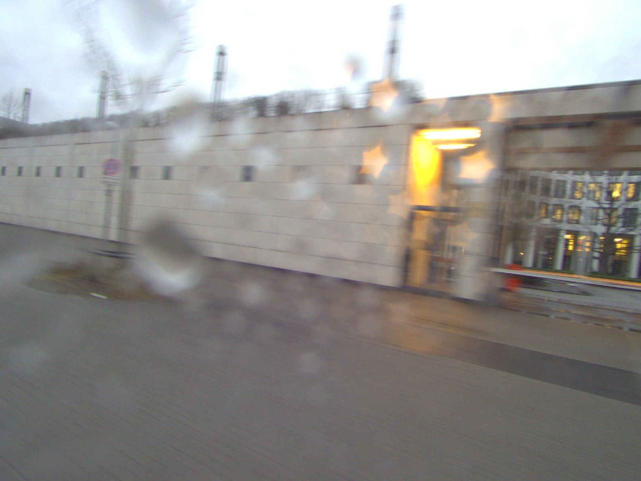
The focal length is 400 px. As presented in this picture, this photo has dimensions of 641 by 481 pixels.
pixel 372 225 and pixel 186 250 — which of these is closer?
pixel 372 225

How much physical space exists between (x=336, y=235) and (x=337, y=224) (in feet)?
1.20

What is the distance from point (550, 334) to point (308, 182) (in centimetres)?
867

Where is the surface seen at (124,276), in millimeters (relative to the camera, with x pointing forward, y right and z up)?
(8266, -4152, -738)

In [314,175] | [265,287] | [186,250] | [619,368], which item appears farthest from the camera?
[186,250]

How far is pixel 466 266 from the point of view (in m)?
11.1

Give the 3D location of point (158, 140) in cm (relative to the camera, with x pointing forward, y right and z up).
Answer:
(1818, -746, 444)

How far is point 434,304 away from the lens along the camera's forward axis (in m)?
10.0

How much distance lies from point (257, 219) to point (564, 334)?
410 inches

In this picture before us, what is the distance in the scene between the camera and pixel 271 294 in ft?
29.8

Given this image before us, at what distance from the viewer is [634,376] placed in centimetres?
545

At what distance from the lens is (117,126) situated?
1408cm

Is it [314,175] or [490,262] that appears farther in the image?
[314,175]

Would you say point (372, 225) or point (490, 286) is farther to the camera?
point (372, 225)

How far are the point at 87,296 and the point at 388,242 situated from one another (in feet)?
27.2

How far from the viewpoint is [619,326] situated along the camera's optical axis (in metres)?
9.65

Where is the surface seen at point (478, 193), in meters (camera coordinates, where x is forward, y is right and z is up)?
(11.06, 4.36, 1.23)

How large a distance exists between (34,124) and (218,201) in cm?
1765

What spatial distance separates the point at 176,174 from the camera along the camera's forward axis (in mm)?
17405

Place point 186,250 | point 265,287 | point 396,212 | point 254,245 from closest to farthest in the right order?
1. point 265,287
2. point 396,212
3. point 254,245
4. point 186,250

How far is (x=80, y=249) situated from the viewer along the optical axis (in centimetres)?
1457

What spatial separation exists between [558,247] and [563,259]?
7532mm

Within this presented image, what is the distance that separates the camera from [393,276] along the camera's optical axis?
12143 mm
